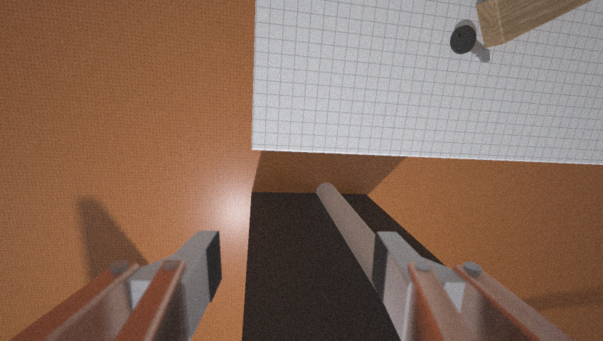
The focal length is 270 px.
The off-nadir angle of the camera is 18 degrees.
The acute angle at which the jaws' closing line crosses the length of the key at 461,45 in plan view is 14 degrees.
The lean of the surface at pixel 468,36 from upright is 90 degrees.
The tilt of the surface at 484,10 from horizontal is 90 degrees.
